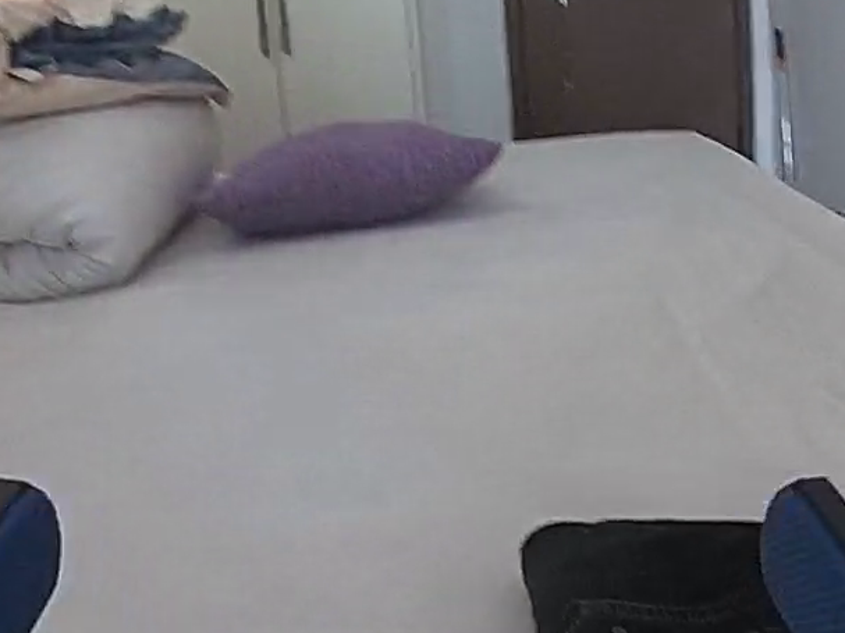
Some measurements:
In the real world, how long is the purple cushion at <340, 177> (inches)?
16 inches
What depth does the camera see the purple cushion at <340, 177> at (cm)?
118 centimeters
